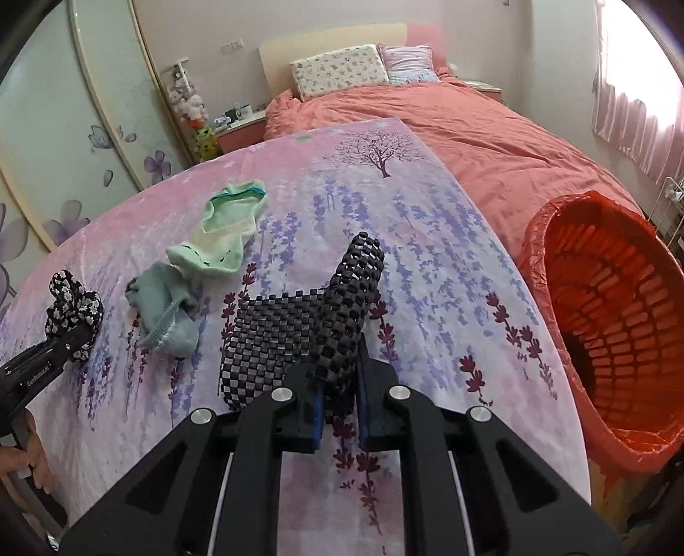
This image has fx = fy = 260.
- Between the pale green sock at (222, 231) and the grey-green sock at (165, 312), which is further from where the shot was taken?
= pale green sock
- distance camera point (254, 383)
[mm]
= 115
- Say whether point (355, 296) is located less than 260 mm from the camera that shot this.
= yep
